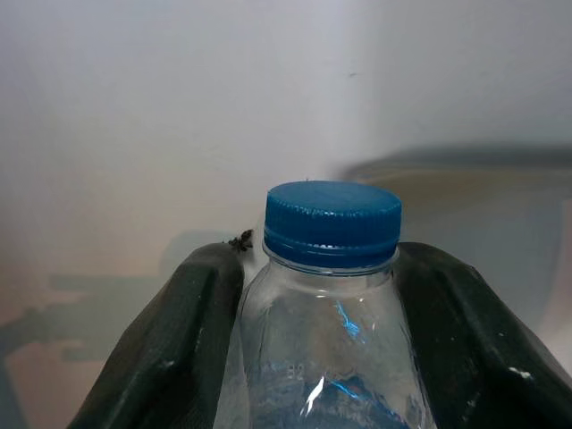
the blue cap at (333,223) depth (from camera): 69 mm.
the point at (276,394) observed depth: 84 mm.
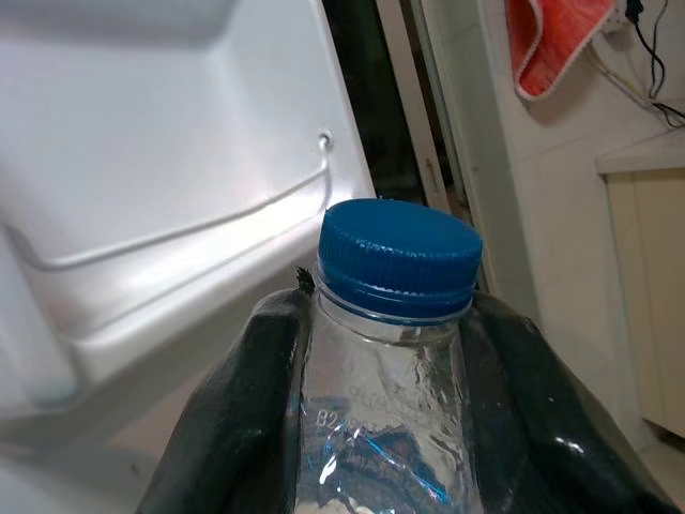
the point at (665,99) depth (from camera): 891 mm.
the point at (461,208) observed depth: 937 mm.
